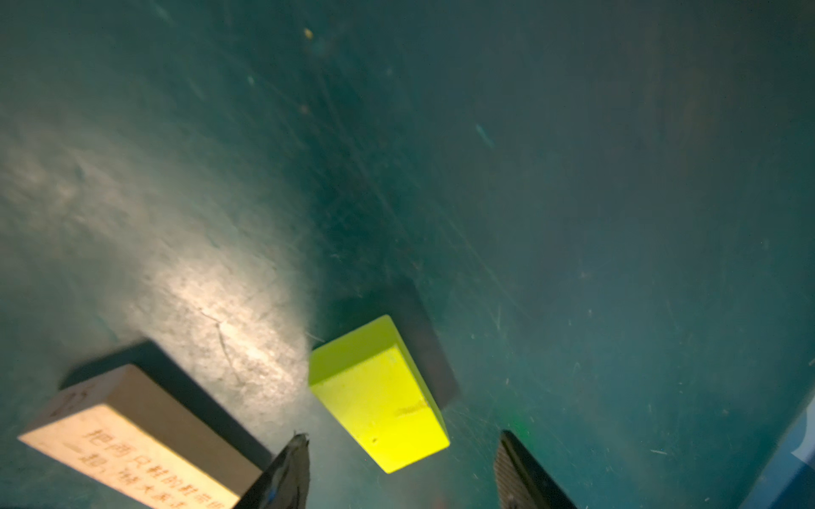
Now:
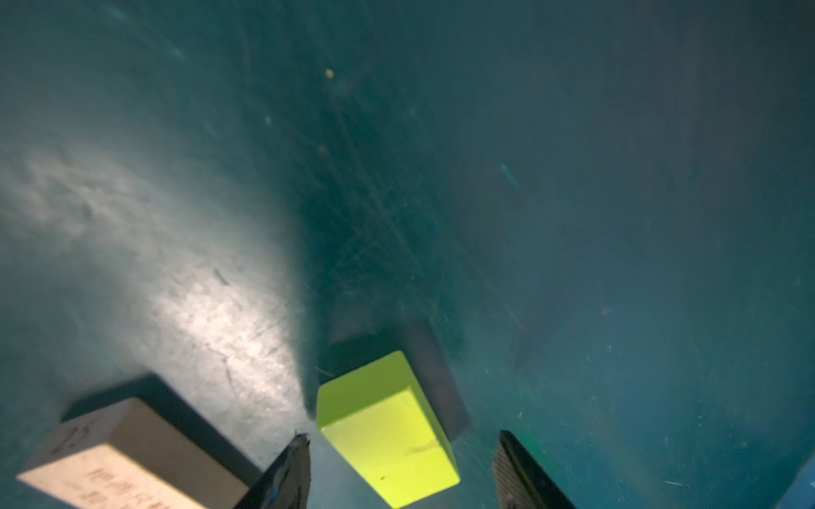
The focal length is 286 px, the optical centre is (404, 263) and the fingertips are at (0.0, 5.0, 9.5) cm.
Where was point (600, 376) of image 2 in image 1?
[582, 341]
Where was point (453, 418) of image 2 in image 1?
[441, 385]
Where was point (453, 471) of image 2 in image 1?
[443, 433]
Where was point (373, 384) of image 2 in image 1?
[362, 347]
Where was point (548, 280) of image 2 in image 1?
[527, 242]
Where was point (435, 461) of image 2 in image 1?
[425, 423]
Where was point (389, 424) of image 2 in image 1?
[379, 384]
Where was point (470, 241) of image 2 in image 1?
[450, 203]
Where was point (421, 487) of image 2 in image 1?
[412, 451]
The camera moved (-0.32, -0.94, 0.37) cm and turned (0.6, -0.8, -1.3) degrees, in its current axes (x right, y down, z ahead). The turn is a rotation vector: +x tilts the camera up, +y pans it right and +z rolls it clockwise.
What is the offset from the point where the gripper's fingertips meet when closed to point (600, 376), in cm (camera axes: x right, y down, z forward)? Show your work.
Same point in image 1: (582, 341)
Lens distortion: small, but non-square pixels can throw off triangulation
Estimated depth ≈ 12.1 cm
Right of the camera ≈ 8.3 cm
Down from the camera ≈ 4.4 cm
Offset = (right, down, depth) − fingertips = (8.3, 4.4, 12.1) − (0.0, 5.0, 9.5) = (8.3, -0.6, 2.6) cm
Between the fingers? no
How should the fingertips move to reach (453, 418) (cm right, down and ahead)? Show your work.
Same point in image 1: (441, 385)
Lens distortion: small
With the camera's turn undone = (441, 385) rotated by (-0.6, 0.8, 1.3) degrees = (442, 390)
Shift in y = 390 − 418 = -28 px
Pixels from centre = 390 − 263 = 127 px
Depth = (focal length × move down − pixels from centre × move ahead) ÷ shift = (286 × (-0.94) − 127 × 0.37) ÷ (-28) = (-268.84 − 46.99) ÷ (-28) = -315.83 ÷ (-28) = 11.3 cm
Right of the camera ≈ 1.9 cm
Down from the camera ≈ 5.7 cm
Offset = (right, down, depth) − fingertips = (1.9, 5.7, 11.3) − (0.0, 5.0, 9.5) = (1.9, 0.7, 1.8) cm
Between the fingers? maybe
